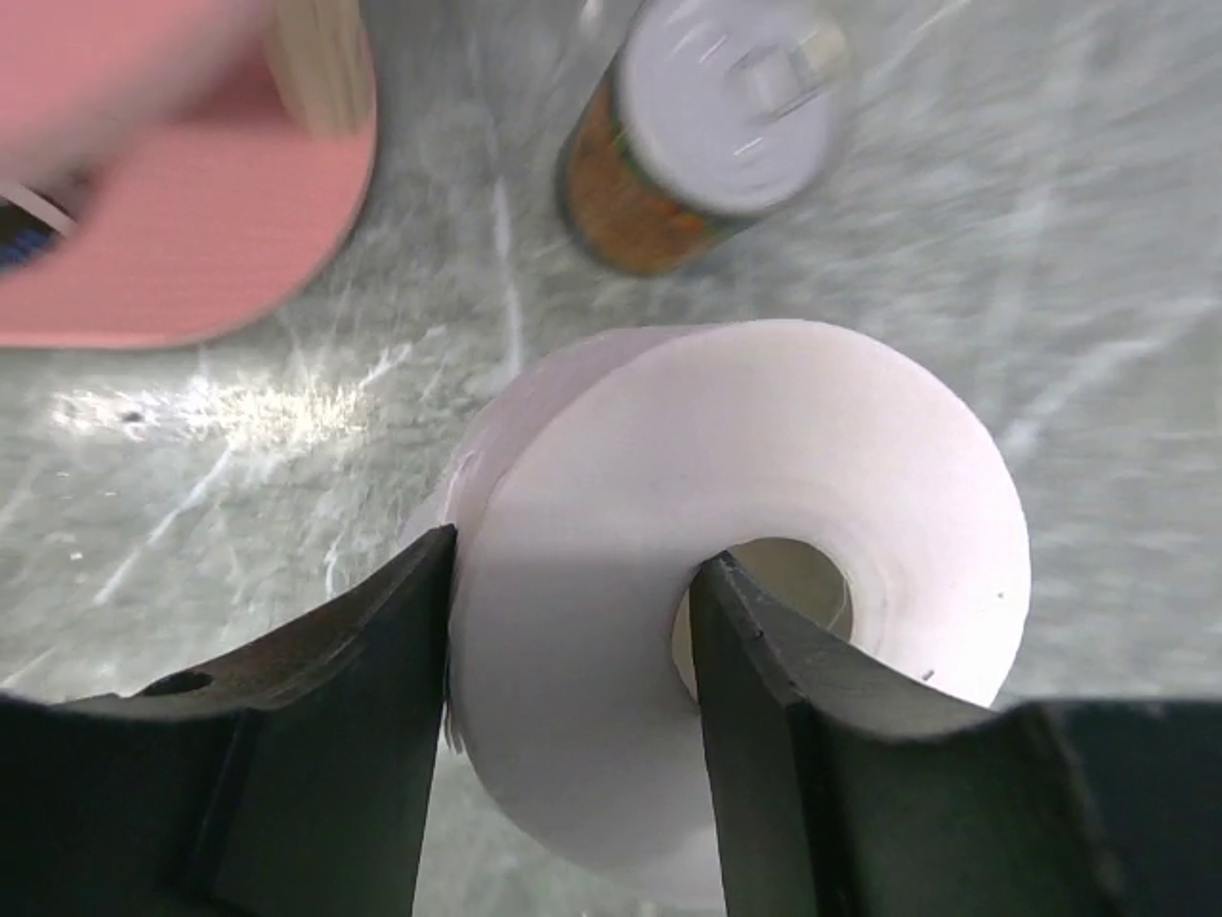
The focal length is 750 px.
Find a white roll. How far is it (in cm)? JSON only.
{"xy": [646, 449], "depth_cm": 12.4}
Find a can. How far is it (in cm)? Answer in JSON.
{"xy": [711, 123], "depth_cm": 22.3}
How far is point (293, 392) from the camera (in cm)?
29.6
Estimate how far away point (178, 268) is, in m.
0.259
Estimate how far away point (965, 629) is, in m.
0.144
